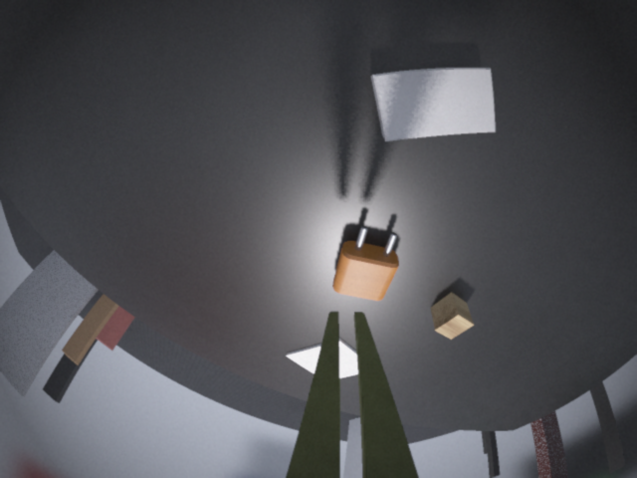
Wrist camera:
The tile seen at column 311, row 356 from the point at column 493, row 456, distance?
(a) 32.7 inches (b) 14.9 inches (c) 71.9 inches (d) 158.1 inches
(c)
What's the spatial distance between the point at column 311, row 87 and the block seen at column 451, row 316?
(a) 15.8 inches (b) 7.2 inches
(b)
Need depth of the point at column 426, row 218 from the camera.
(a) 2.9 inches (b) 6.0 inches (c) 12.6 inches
(b)
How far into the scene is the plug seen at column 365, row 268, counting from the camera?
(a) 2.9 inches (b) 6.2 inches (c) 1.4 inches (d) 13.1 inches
(b)
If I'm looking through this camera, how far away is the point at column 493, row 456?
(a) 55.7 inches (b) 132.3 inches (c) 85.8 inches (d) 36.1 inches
(d)
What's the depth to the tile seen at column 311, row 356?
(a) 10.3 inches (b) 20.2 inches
(a)
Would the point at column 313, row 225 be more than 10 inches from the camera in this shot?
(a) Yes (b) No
(b)
